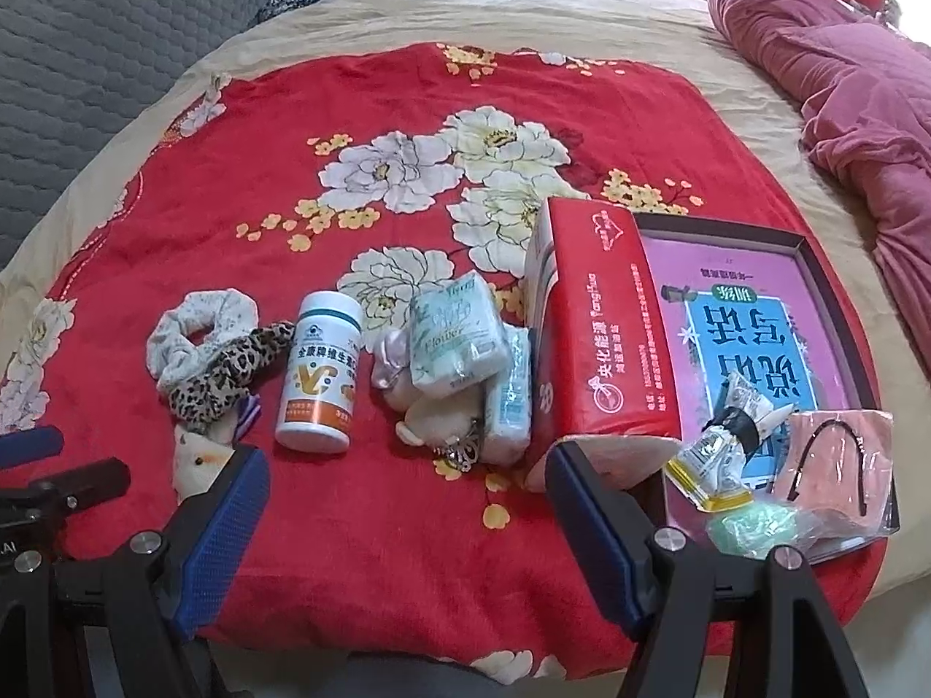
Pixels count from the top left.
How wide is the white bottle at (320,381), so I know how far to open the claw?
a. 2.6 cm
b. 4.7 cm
b
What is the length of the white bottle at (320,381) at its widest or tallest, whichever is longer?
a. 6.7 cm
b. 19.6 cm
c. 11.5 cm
c
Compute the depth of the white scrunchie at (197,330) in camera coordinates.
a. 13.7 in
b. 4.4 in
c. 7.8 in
a
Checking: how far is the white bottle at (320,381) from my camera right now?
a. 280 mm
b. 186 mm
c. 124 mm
a
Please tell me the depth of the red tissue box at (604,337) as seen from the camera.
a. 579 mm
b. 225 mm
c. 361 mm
b
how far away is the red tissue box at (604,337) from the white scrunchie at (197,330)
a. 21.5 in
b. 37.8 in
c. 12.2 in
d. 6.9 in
c
